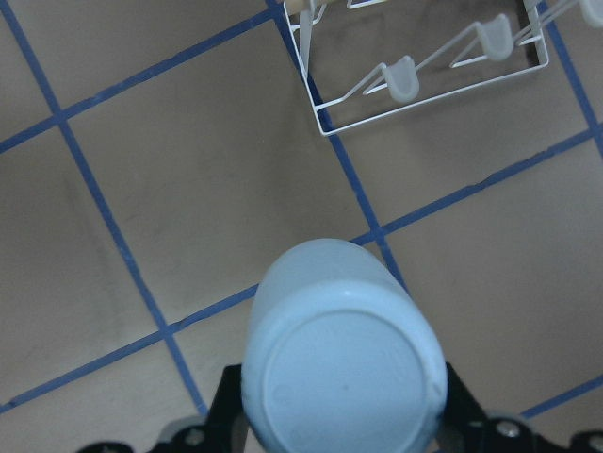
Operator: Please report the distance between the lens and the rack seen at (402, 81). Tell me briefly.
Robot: I'd say 27.9 cm.
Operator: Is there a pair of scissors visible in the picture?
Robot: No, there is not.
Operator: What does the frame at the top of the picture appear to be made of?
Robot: The frame appears to be made of white-coated wire.
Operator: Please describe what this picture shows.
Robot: A pale, rounded, smooth object is held by a dark gripper above a beige tiled surface with blue lines, with a white wire rack at the top.
